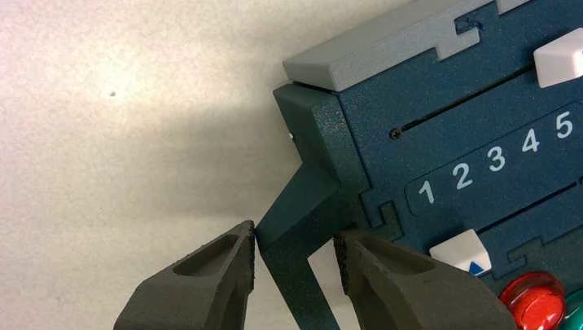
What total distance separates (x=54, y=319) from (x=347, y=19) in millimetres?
242

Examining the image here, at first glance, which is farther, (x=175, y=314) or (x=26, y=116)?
(x=26, y=116)

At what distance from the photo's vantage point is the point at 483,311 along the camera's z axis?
73mm

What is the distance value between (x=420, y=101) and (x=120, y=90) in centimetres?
14.2

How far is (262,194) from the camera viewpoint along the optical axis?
20.7 centimetres

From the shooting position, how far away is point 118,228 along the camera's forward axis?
19.4 centimetres

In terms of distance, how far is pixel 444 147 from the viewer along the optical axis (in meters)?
0.133

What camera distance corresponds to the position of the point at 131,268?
20.2 centimetres

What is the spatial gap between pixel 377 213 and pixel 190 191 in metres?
0.110

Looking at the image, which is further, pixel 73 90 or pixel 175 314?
pixel 73 90

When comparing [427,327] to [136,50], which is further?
[136,50]

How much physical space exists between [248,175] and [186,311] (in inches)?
5.28

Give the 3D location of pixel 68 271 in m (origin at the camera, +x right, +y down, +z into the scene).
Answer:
(-0.128, 0.062, 0.194)

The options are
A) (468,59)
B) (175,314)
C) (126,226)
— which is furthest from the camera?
(126,226)

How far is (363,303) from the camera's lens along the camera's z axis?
4.53 inches

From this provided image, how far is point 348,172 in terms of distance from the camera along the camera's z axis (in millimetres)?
128

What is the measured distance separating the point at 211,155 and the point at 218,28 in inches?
2.61

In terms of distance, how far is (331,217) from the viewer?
0.426 feet

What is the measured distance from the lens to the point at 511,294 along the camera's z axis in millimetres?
151

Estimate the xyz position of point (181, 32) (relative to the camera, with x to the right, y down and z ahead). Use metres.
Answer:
(-0.056, -0.067, 0.175)

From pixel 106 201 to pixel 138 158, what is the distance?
3.1 centimetres

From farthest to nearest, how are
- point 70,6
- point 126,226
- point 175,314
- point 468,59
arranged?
point 126,226 > point 70,6 > point 468,59 > point 175,314

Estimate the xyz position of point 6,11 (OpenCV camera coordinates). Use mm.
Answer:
(-132, -71, 156)
